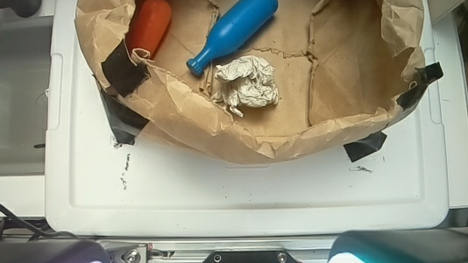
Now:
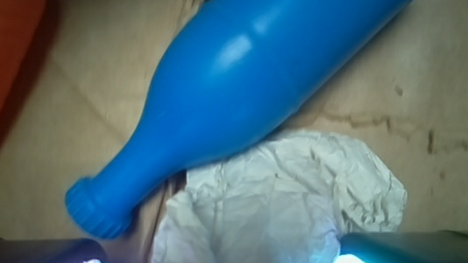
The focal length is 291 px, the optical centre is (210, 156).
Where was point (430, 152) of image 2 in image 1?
[284, 58]
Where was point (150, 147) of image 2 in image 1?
[208, 50]
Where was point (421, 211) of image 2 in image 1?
[282, 74]
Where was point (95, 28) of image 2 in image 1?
[184, 24]
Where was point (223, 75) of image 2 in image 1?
[226, 32]
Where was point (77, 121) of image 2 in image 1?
[179, 51]
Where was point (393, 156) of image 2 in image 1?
[272, 59]
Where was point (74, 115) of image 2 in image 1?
[178, 50]
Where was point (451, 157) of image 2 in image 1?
[290, 59]
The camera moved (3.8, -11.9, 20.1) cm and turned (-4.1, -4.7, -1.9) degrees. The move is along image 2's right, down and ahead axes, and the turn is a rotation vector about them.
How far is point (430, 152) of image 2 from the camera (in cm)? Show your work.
In image 1: (284, 58)
Lens distortion: too large to triangulate
Estimated depth ≈ 8.3 cm
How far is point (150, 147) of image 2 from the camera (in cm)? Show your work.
In image 1: (208, 50)
Lens distortion: small
Without the rotation = (208, 50) rotated by (4.1, 4.7, 1.9) degrees = (236, 26)
Parallax in y = 26 − 147 = -121 px
Pixels from centre = 26 − 156 = -130 px
Depth = (focal length × move down − pixels from centre × move ahead) / parallax = (291 × (-11.9) − (-130) × 20.1) / (-121) = (-3462.9 − (-2613)) / (-121) = -849.9 / (-121) = 7.0 cm
